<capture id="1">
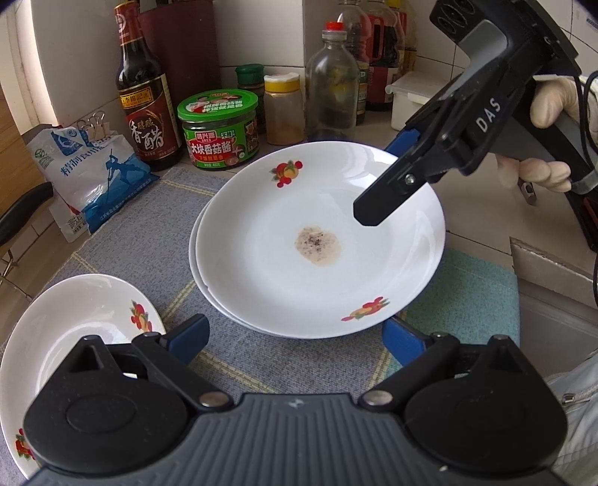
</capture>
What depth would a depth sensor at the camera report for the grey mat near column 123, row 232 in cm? 26 cm
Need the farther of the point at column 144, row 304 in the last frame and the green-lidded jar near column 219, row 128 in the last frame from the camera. the green-lidded jar near column 219, row 128 in the last frame
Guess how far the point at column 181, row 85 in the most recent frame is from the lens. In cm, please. 31 cm
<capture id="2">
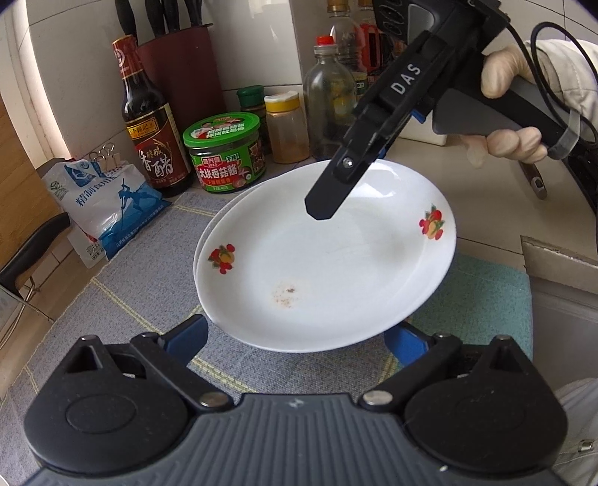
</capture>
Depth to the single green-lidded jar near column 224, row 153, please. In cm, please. 31 cm
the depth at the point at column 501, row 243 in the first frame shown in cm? 24 cm
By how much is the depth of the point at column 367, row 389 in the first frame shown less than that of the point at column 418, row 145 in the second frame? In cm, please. 23 cm
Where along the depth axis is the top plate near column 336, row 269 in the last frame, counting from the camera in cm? 18 cm
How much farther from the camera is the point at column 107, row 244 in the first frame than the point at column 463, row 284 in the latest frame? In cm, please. 5 cm
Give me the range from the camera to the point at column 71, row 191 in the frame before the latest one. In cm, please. 24 cm
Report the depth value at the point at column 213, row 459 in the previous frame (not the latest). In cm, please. 4 cm
